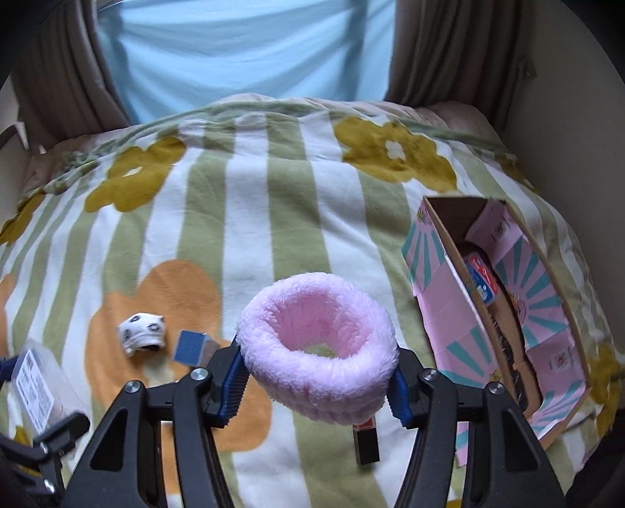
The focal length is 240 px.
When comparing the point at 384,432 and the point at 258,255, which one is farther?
the point at 258,255

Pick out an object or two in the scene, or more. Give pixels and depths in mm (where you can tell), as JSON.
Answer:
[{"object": "fluffy pink band", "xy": [316, 340]}, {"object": "striped floral blanket", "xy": [249, 218], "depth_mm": 331}]

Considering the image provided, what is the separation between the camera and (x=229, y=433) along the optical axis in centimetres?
18.5

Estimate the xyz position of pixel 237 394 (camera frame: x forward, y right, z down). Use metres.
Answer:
(0.081, -0.030, 0.051)

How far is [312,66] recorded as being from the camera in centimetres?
65.0

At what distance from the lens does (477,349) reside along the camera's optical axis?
17.4cm

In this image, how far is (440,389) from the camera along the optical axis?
66mm

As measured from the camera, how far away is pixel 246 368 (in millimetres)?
96

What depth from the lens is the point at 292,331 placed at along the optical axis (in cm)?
11.0

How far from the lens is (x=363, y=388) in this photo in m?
0.079

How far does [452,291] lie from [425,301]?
0.057 metres

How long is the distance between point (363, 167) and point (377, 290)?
20.8 centimetres

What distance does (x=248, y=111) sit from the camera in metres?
0.470

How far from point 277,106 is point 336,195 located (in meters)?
0.338

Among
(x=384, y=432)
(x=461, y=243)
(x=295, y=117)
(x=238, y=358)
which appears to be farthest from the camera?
(x=295, y=117)

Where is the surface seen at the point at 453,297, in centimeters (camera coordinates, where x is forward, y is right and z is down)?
(21.0, 14.1, 3.2)

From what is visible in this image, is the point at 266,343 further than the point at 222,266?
No

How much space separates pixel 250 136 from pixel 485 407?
0.530 metres
